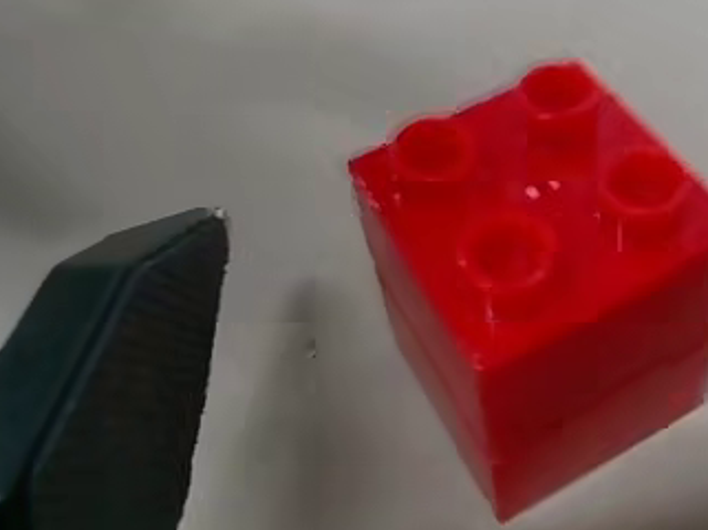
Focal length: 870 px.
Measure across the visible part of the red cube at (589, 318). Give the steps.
Physical size ≈ 4.5 cm
Edge pixels: (468, 107), (655, 432)
Apparent size = √((655 - 468)² + (432 - 107)²) = 375 px
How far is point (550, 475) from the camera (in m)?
0.098
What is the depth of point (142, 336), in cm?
7.4
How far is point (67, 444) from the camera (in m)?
0.060
